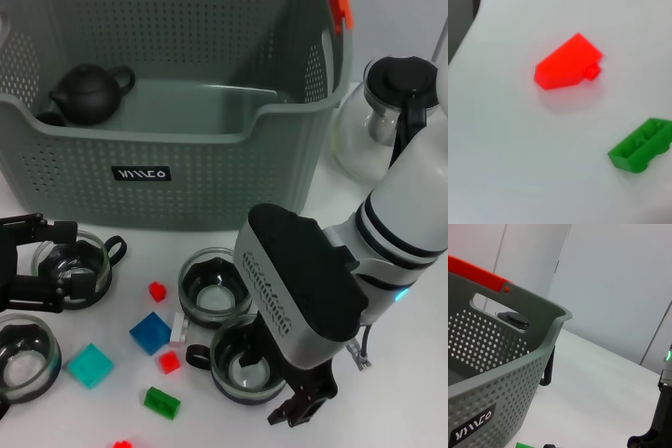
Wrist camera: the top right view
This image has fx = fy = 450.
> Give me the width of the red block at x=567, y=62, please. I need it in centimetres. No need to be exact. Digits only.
2
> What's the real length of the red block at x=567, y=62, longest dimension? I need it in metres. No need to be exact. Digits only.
0.04
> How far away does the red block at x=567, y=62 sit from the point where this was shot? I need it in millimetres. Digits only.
242
